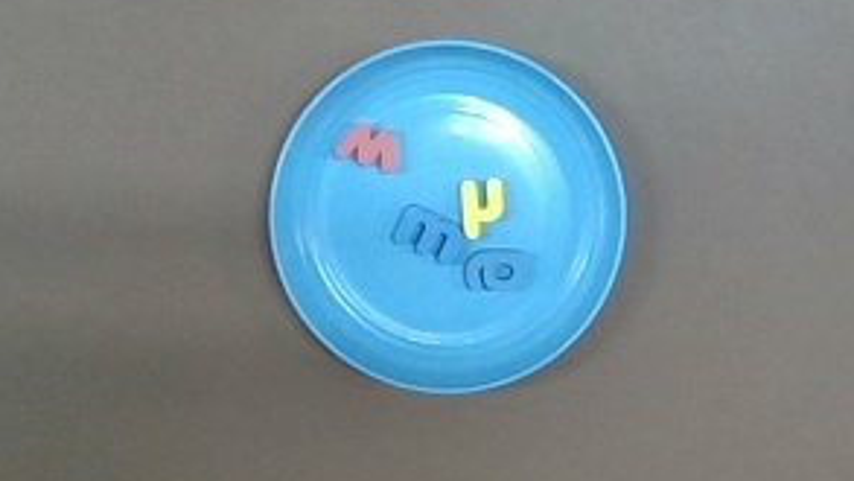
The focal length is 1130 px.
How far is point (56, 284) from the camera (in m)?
0.648
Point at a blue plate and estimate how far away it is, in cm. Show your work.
Pixel: (333, 304)
Opposite edges: (269, 217), (628, 217)
Apparent size = 628 − 269 = 359 px
Physical size ≈ 20.0 cm
Depth = focal length × physical size ÷ apparent size = 1130 × 20.0 ÷ 359 = 63.0 cm
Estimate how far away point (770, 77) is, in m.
0.654
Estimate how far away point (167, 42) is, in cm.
64.3
